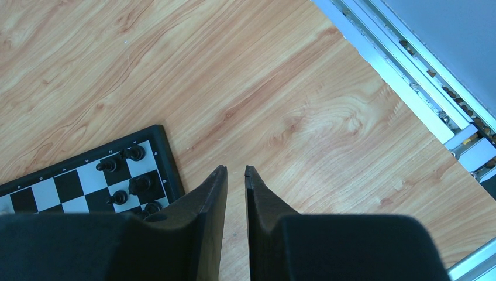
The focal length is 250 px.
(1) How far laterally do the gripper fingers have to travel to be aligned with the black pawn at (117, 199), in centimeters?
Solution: 13.2 centimeters to the left
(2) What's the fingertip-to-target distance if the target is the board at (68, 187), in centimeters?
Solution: 24.7 centimeters
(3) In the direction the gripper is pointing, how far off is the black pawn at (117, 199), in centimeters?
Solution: 4.3 centimeters
